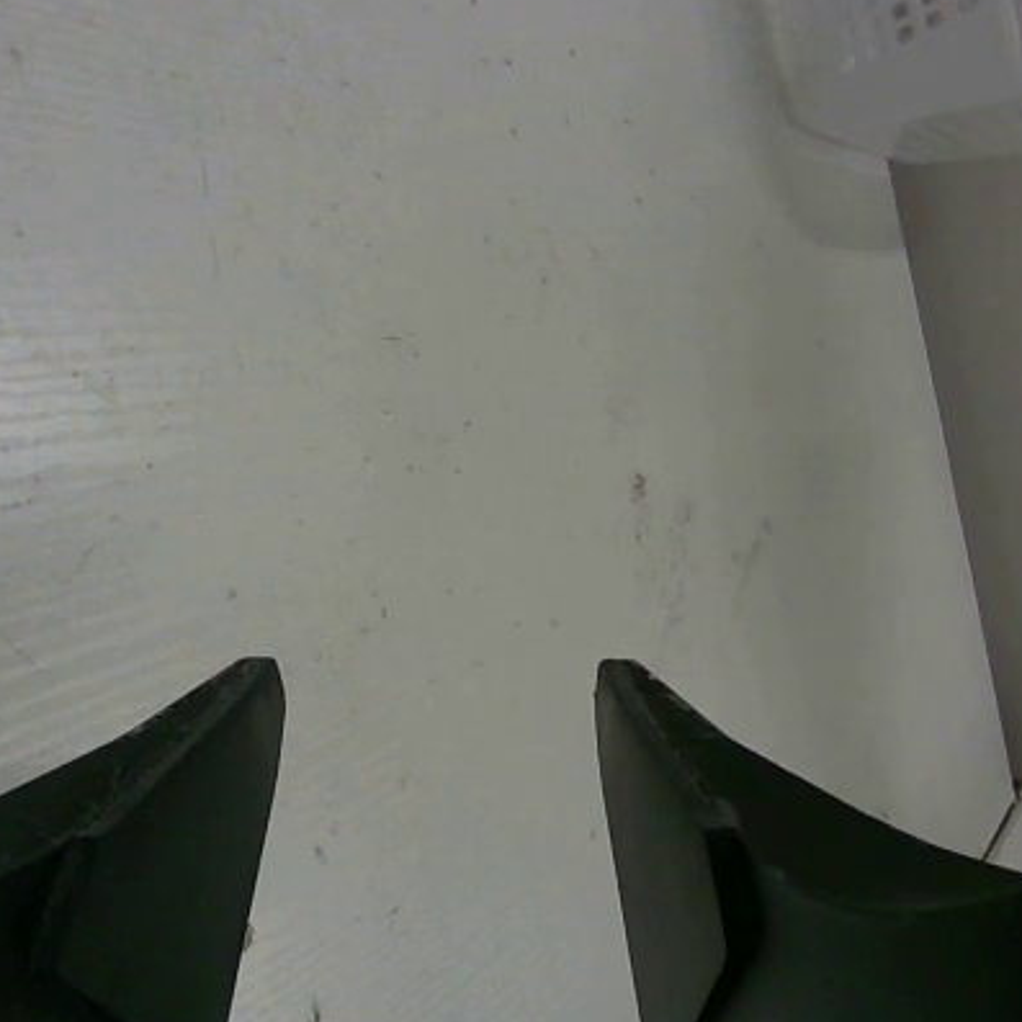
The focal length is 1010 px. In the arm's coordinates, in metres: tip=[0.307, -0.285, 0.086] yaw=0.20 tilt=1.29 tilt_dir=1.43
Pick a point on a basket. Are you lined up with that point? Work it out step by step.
Basket: at (922, 47)
Going straight down, the gripper lands at: (161, 716)
Offset right in the picture ≈ 0.294 m
Offset up in the picture ≈ 0.304 m
Picture right, in the arm's axes = (cos(yaw), sin(yaw)) = (cos(0.20), sin(0.20)) = (0.980, 0.199)
Picture up, in the arm's axes = (-sin(yaw), cos(yaw)) = (-0.199, 0.980)
Move = offset right × picture right + offset up × picture up = 0.294 × (0.980, 0.199) + 0.304 × (-0.199, 0.980) = (0.228, 0.356) m
Goal = tip + move = (0.307, -0.285) + (0.228, 0.356) = (0.535, 0.071) m
Length of the move = √(0.228² + 0.356²) = 0.423 m
Lined up (within 0.02 m)? 0.423 ≥ 0.02, so no
